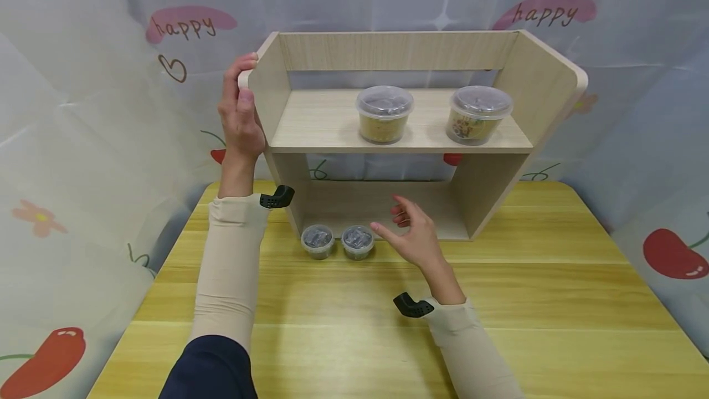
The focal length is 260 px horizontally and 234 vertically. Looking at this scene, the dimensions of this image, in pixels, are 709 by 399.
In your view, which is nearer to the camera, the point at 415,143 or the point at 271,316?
the point at 415,143

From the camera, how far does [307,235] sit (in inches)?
21.71

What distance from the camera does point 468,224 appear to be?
1.978 ft

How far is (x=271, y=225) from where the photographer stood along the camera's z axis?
0.635 metres

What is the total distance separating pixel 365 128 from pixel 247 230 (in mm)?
226

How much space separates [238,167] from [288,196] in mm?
85

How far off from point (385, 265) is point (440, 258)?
180mm

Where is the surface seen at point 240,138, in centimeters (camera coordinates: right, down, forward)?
(-14.1, -8.6, 33.4)

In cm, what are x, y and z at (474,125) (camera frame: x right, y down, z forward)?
(16.2, -11.0, 35.1)

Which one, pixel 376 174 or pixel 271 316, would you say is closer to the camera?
pixel 271 316

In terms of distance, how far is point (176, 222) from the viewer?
2.157ft

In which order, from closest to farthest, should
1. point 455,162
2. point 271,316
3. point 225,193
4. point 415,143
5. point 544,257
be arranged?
point 225,193 → point 415,143 → point 271,316 → point 544,257 → point 455,162

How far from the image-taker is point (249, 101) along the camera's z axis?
0.313m

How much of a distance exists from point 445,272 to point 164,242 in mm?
638

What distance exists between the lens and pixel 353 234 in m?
0.551

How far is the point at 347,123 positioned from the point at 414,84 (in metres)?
0.183

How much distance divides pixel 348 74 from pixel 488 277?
1.708 ft

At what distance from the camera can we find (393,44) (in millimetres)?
432

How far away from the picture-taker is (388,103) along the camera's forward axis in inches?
13.88

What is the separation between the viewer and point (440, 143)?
0.394 meters

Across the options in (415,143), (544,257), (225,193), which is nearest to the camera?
(225,193)

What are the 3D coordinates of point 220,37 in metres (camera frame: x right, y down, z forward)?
(-0.275, -0.375, 0.550)

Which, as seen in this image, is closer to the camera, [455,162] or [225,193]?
[225,193]
